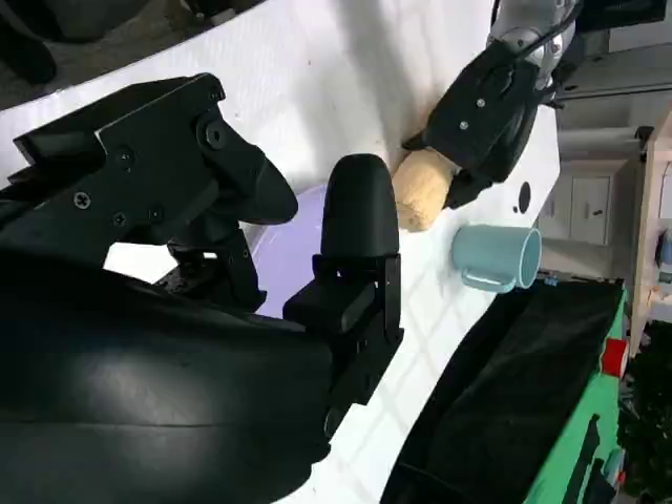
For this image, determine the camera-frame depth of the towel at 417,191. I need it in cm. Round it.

38

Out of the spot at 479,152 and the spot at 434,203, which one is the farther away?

spot at 434,203

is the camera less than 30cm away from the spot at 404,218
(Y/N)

N.

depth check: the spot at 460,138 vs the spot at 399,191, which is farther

spot at 399,191

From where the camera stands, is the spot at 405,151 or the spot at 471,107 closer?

spot at 471,107

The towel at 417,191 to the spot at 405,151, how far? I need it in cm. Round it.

7

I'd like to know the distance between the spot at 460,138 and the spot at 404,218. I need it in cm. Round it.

10

